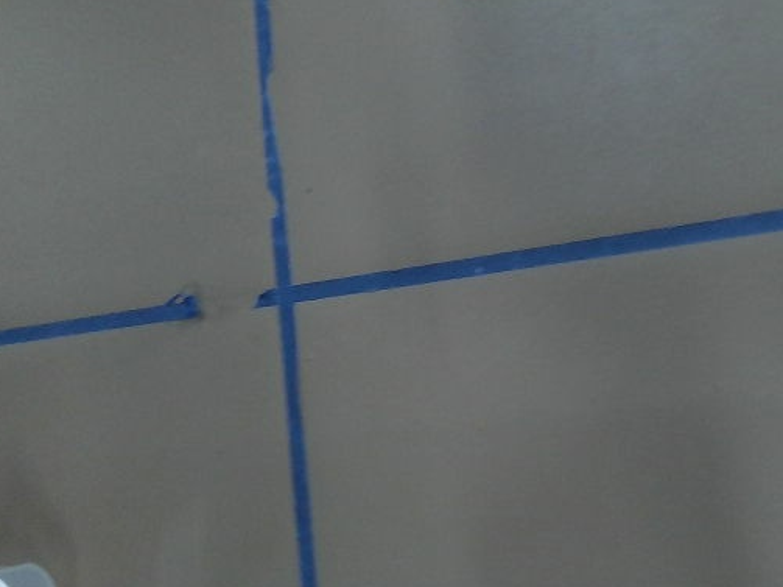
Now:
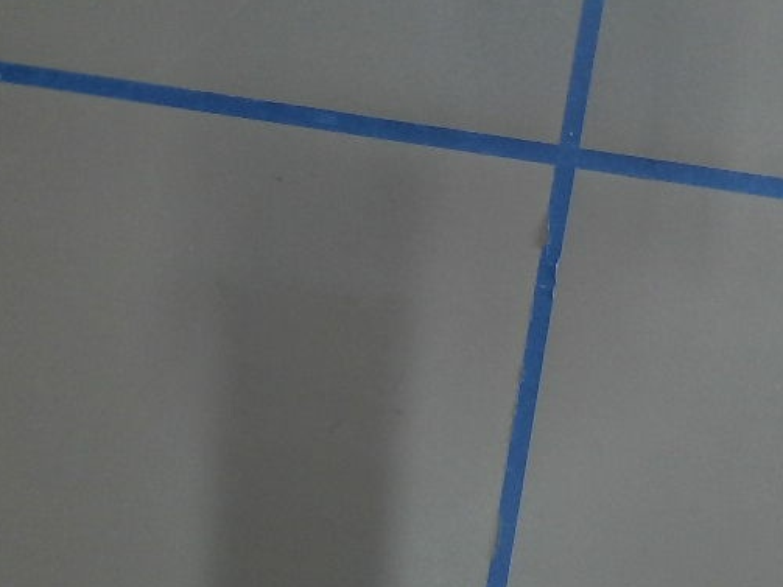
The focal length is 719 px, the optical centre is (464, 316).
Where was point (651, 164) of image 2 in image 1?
out of view
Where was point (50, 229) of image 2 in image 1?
[727, 354]
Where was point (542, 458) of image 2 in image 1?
out of view
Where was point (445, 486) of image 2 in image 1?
out of view
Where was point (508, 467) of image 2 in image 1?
out of view
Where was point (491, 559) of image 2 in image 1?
out of view
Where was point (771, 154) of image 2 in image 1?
out of view
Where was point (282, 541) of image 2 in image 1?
out of view
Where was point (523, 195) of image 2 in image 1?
out of view
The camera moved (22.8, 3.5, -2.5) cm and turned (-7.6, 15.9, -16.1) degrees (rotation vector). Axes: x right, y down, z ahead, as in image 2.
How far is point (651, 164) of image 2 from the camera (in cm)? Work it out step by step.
Match in image 1: out of view, so can't triangulate
Depth ≈ 35.5 cm
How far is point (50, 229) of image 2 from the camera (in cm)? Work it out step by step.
Match in image 1: (727, 354)
Lens distortion: small
Corrected for the turn = (727, 354) rotated by (7.6, -15.9, 16.1) degrees = (512, 300)
Shift in x = 512 - 50 = 462 px
Pixels from centre = 512 - 464 = 48 px
Depth = (focal length * move right - pixels from centre * move ahead) / shift = (719 * 22.8 - 48 * (-2.5)) / 462 = (16393.2 - (-120)) / 462 = 16513.2 / 462 = 35.7 cm
